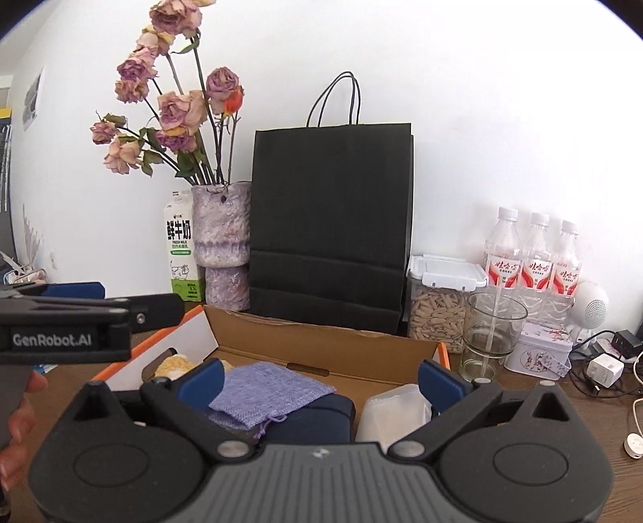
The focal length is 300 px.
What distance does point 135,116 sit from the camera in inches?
24.27

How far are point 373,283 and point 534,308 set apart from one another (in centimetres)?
28.1

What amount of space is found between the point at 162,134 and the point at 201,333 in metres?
0.304

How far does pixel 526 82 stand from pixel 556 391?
54.1cm

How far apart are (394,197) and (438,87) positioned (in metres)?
0.242

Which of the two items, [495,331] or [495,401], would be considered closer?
[495,401]

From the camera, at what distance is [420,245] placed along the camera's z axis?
498 millimetres

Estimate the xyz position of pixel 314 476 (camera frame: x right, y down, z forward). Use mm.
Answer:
(-1, 34, 48)

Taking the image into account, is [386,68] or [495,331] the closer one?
[495,331]

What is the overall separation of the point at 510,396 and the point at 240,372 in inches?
10.25

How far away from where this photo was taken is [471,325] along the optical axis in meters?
0.343

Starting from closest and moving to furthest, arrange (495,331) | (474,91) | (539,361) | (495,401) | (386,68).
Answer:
1. (495,401)
2. (495,331)
3. (539,361)
4. (474,91)
5. (386,68)

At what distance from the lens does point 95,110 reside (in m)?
0.664

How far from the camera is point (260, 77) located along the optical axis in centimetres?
48.1

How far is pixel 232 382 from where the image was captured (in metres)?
0.263

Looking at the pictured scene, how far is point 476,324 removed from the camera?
0.335 metres

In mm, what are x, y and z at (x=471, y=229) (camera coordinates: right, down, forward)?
(253, -105, 456)

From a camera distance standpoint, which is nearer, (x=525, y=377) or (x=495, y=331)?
(x=495, y=331)

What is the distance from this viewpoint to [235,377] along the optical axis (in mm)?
278

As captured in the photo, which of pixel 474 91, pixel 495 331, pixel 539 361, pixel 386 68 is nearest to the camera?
pixel 495 331

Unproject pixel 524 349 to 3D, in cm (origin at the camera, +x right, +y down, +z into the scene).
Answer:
(29.2, 8.4, 35.4)

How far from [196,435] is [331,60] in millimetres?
590

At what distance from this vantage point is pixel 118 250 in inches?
31.65
